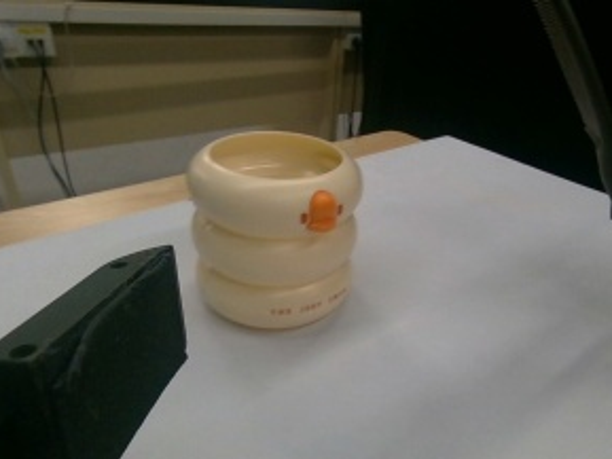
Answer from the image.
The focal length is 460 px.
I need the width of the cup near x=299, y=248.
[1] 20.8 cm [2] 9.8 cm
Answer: 2
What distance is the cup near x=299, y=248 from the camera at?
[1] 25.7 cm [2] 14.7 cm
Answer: 1
